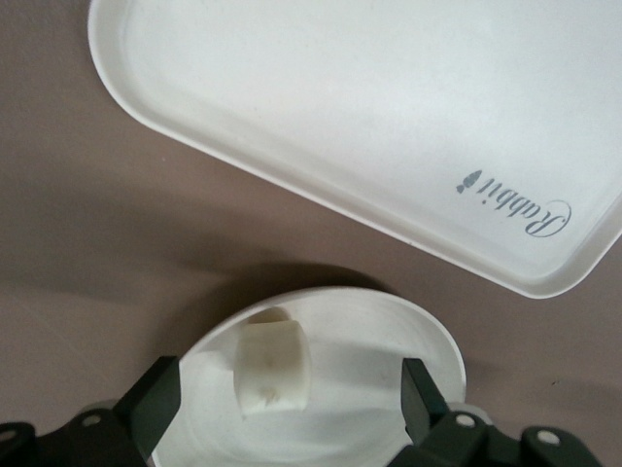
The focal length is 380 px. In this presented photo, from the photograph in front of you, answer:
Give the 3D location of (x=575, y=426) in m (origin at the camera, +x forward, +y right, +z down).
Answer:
(0.332, 0.232, 0.168)

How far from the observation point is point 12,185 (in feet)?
0.54

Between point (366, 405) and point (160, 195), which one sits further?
point (366, 405)

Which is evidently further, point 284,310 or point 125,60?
point 284,310

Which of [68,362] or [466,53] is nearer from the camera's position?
[466,53]

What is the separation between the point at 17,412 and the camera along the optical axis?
20.9cm

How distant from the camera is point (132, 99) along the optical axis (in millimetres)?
156

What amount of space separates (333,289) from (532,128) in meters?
0.14

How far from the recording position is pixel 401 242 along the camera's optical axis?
216mm

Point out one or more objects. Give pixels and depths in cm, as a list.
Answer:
- pale cream bun (274,368): 17.5 cm

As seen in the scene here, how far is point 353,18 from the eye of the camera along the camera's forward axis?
161 millimetres

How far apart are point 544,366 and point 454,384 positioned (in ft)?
0.32

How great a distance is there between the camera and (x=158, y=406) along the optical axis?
0.427 feet

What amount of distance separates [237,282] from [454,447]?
0.453 ft

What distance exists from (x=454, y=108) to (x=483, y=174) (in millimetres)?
43

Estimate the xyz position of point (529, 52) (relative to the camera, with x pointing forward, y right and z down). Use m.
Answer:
(0.184, 0.106, -0.091)

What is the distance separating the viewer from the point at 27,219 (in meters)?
0.17

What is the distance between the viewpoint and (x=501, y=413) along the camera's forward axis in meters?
0.30
